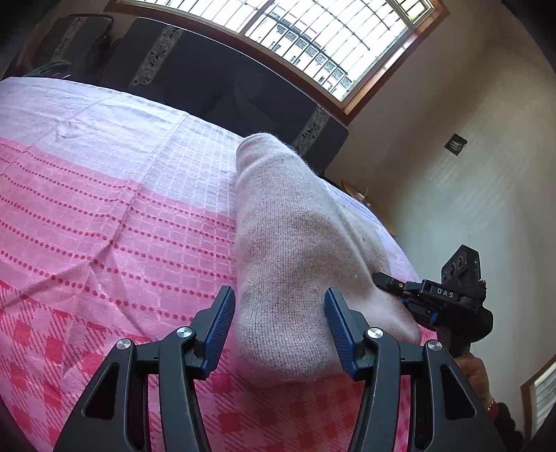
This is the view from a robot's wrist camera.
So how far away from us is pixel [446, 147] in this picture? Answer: 47.9 inches
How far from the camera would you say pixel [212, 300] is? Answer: 5.4 inches
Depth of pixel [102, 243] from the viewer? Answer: 4.1 inches
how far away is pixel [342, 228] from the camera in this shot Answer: 6.7 inches
